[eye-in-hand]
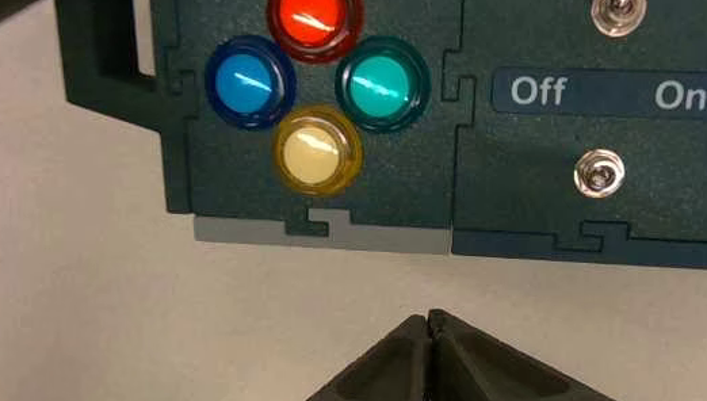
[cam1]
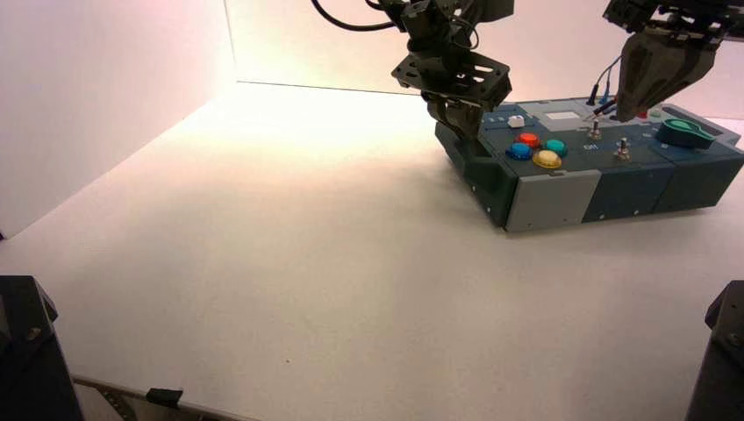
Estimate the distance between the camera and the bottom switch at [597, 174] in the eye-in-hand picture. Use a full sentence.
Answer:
The bottom switch at [597, 174] in the eye-in-hand picture is at a depth of 7.6 inches.
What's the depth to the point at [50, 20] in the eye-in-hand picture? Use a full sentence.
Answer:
In camera coordinates, the point at [50, 20] in the eye-in-hand picture has a depth of 12.4 inches.
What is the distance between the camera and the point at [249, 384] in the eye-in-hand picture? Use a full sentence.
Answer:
The distance from the camera to the point at [249, 384] in the eye-in-hand picture comes out to 13.4 inches.
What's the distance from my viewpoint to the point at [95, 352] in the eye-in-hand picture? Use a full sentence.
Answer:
The estimated depth of the point at [95, 352] in the eye-in-hand picture from the camera is 14.0 inches.
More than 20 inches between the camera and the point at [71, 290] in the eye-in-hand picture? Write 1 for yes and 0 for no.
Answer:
0
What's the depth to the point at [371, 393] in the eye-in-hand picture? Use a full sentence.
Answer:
In camera coordinates, the point at [371, 393] in the eye-in-hand picture has a depth of 3.5 inches.
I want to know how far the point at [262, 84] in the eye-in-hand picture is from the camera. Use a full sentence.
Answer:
The distance from the camera to the point at [262, 84] in the eye-in-hand picture comes out to 7.9 inches.
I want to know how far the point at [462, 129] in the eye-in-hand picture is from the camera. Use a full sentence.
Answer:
The depth of the point at [462, 129] in the eye-in-hand picture is 7.9 inches.
